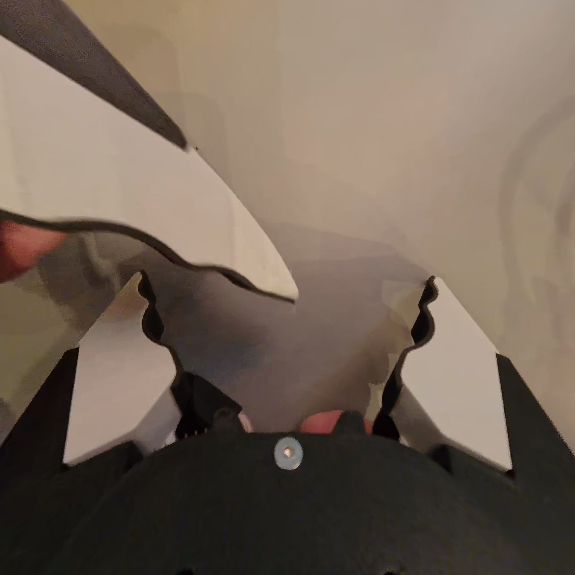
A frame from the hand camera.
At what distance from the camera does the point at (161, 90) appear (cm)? 15.1 cm
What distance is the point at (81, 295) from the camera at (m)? 0.137 m
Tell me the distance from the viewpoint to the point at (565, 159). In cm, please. 14.7 cm
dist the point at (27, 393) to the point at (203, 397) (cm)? 9.7 cm
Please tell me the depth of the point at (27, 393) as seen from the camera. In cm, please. 13.1 cm
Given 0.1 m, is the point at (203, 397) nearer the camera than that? No
